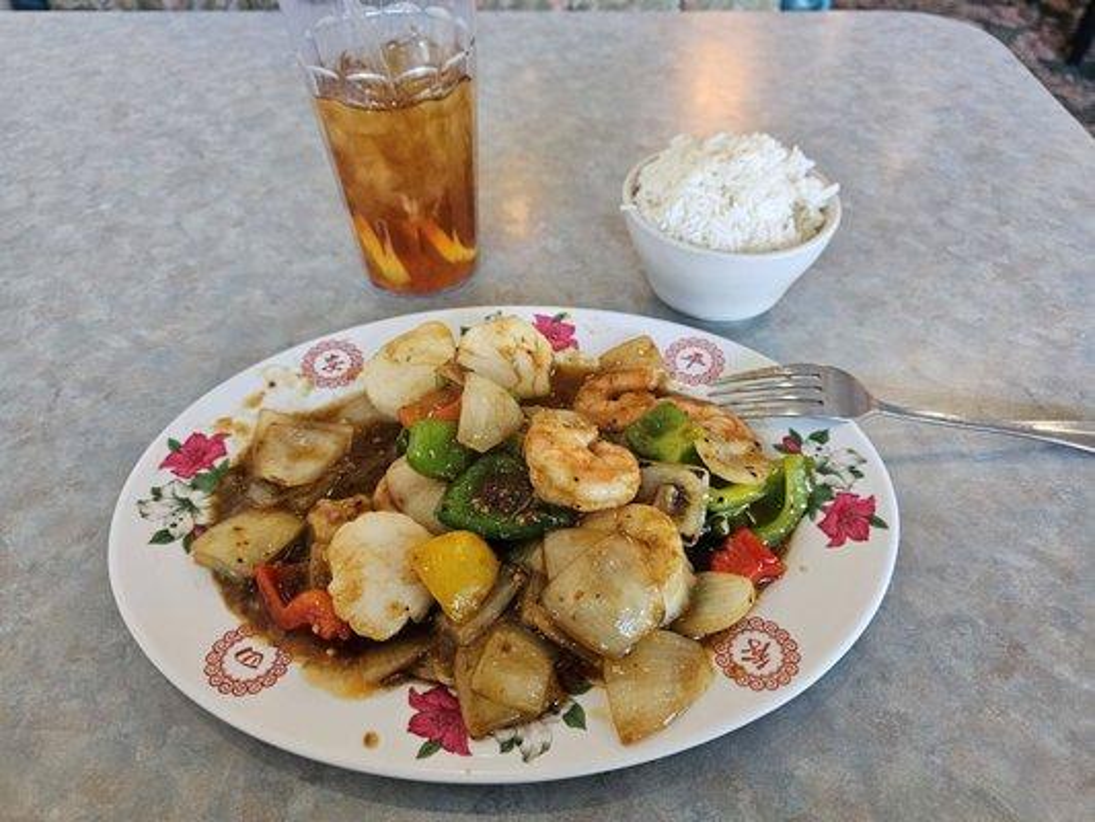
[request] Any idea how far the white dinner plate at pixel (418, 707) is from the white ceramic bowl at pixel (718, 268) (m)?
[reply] Roughly 0.269 meters.
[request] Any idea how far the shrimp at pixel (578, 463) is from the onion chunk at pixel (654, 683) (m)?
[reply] Roughly 0.089 meters.
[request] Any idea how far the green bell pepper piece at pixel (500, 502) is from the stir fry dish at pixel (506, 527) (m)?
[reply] Roughly 0.011 meters.
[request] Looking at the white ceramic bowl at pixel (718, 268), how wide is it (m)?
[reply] I'd say 0.085 meters.
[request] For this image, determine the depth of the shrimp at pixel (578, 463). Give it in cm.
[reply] That's 51.6 centimeters.
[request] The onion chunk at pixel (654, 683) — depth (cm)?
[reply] The depth is 48.1 centimeters.
